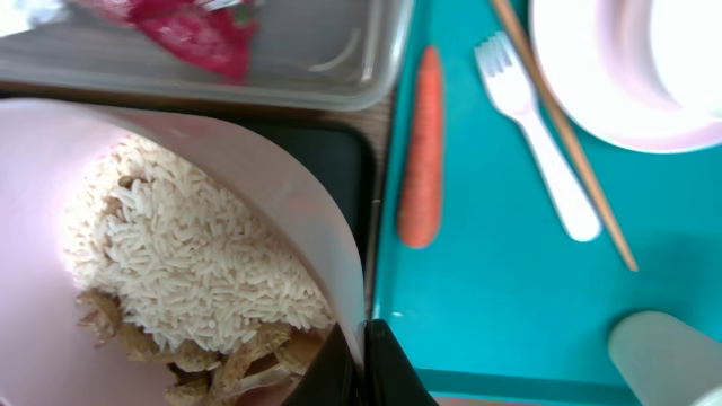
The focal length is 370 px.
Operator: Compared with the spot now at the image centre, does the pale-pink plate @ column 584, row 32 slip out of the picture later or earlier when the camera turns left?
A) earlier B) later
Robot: A) earlier
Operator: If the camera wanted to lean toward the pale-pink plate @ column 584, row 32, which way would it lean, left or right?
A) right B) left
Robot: A) right
